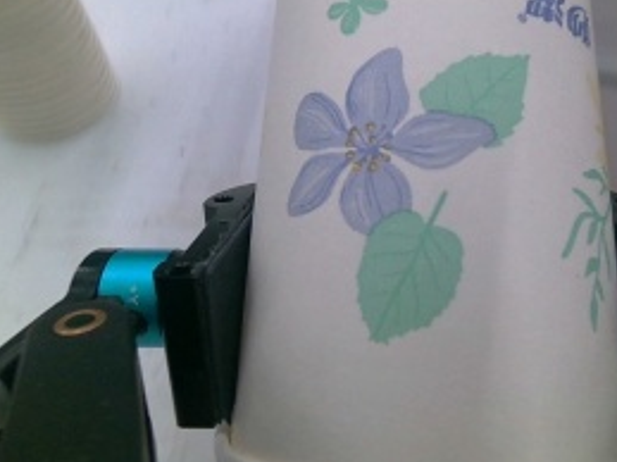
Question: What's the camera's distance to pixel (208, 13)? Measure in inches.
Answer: 14.4

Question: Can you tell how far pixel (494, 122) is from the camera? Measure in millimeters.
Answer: 67

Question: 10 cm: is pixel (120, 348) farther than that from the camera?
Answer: No

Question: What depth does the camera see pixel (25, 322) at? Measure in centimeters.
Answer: 24.9

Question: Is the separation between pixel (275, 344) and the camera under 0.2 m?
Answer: Yes

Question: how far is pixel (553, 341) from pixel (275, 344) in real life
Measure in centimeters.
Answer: 3.8

